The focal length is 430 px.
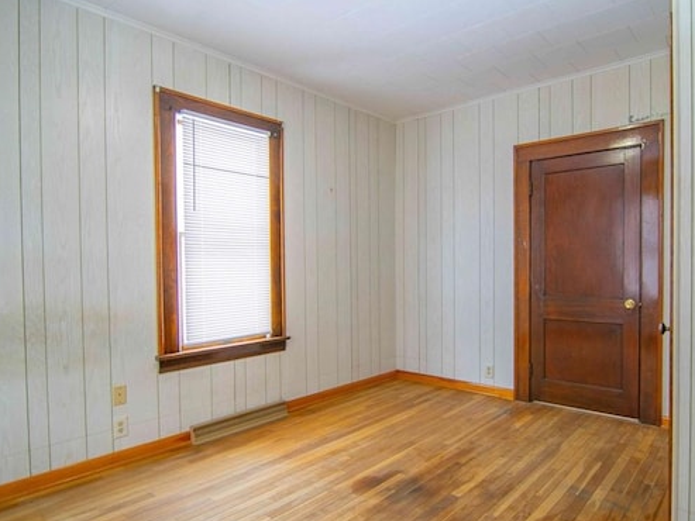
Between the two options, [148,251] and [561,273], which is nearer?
[148,251]

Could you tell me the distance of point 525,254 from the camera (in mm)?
3788

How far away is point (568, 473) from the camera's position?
7.95 feet

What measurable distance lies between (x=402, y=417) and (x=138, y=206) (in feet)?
8.14

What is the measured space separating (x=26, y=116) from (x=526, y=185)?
3.57m

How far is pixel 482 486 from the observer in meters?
2.32

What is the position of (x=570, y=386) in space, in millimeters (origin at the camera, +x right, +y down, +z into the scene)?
(1912, 1083, 3538)

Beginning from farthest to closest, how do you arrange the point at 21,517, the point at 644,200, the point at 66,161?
the point at 644,200 > the point at 66,161 > the point at 21,517

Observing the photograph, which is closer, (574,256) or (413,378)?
(574,256)

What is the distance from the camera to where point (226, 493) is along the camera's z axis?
2.37 m

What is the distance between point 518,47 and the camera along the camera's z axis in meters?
3.08

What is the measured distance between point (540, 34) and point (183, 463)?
366 centimetres

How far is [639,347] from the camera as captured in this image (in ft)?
10.4

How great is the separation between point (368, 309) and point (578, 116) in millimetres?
2604

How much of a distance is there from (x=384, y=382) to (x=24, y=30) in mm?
3885

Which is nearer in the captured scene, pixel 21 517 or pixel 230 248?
pixel 21 517

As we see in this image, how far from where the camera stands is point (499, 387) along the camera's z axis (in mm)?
3930

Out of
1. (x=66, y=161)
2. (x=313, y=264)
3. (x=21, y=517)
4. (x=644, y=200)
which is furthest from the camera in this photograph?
(x=313, y=264)

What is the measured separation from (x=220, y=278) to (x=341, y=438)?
1484mm

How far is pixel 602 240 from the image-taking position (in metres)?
3.39

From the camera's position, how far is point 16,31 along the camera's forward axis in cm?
251

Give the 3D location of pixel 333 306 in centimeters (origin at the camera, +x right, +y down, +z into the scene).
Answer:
(-12, 44, 412)

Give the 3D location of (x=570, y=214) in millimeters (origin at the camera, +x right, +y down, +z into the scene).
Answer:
(1902, -389, 3567)
